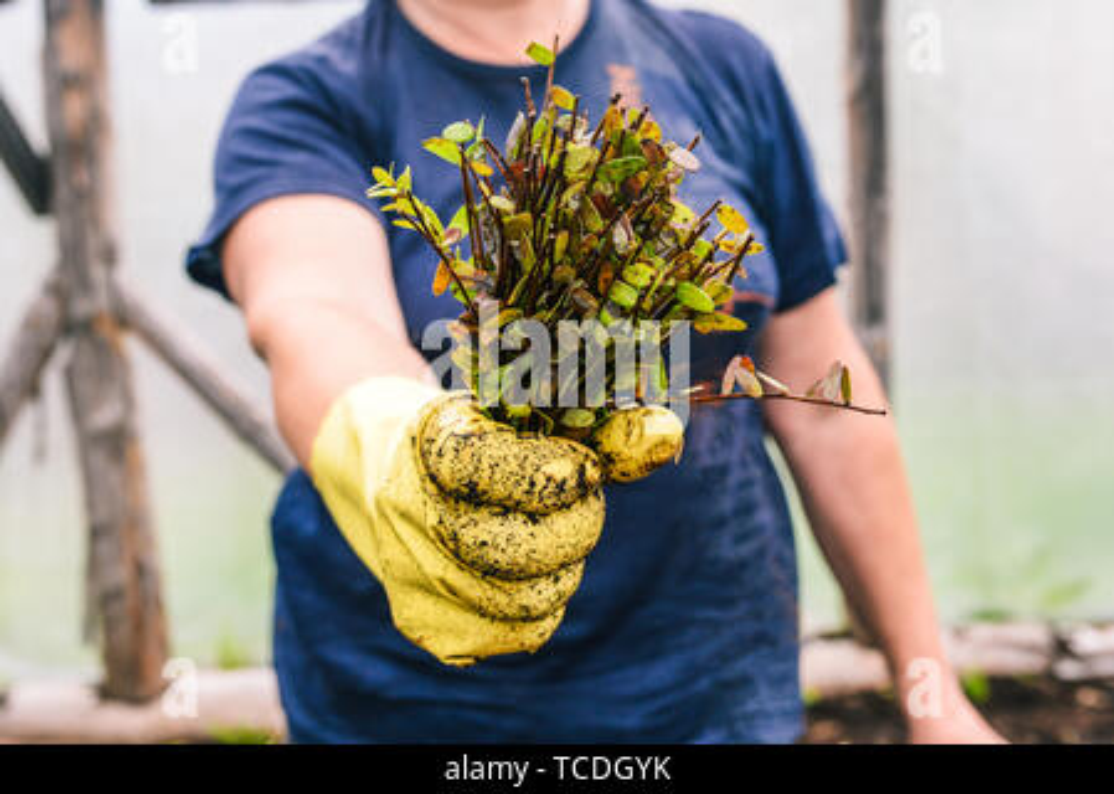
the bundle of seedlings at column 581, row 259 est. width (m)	0.143
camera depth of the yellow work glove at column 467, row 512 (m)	0.569
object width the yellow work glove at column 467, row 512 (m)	0.102
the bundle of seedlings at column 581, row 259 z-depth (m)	0.566
